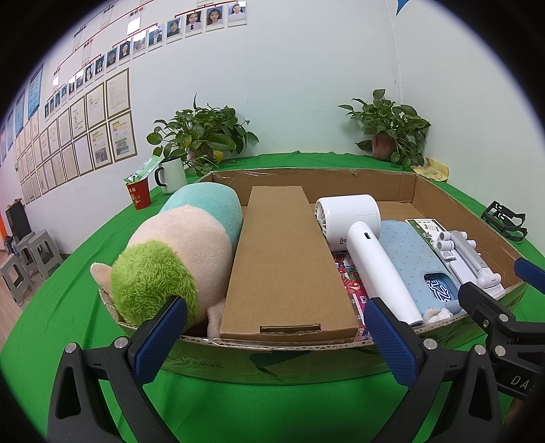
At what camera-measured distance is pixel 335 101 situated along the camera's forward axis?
99.1 cm

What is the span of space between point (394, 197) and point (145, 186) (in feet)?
2.224

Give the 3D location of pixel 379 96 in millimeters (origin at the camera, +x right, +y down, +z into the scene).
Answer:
(600, -804, 900)

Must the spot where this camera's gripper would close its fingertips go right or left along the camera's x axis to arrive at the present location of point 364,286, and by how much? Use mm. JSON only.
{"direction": "right", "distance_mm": 76}

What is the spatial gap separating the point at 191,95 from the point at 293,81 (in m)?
0.611

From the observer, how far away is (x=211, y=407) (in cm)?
11.8

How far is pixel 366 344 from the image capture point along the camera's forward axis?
0.097 meters

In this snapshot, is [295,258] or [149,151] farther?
[149,151]

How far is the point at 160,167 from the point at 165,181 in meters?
0.048

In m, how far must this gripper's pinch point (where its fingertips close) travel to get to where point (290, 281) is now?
0.020

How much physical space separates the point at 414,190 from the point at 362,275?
0.371 metres

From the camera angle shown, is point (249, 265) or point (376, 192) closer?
point (249, 265)

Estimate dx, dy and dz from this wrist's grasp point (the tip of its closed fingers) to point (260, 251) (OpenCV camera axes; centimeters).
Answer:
(-1.2, -2.1, 5.0)

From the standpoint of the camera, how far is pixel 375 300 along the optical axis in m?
0.098

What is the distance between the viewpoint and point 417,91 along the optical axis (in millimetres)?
718

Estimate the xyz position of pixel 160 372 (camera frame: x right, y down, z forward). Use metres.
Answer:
(-0.105, 0.125, 0.140)

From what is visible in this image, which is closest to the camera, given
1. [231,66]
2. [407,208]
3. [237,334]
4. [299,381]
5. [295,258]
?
[237,334]

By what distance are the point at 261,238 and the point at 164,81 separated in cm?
140.1

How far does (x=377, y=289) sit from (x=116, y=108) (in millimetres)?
1775

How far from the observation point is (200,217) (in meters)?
0.171

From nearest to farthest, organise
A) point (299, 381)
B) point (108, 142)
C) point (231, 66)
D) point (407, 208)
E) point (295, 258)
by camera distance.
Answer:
point (299, 381), point (295, 258), point (407, 208), point (231, 66), point (108, 142)

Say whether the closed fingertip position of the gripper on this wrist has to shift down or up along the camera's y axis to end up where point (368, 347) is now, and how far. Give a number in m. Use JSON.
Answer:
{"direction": "down", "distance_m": 0.028}

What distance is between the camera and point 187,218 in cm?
16.1

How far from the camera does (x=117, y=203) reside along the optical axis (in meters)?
1.335

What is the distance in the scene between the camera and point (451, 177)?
650 millimetres

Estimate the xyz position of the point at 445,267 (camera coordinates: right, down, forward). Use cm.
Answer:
(18.4, 3.4, 17.1)

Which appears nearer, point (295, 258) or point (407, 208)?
point (295, 258)
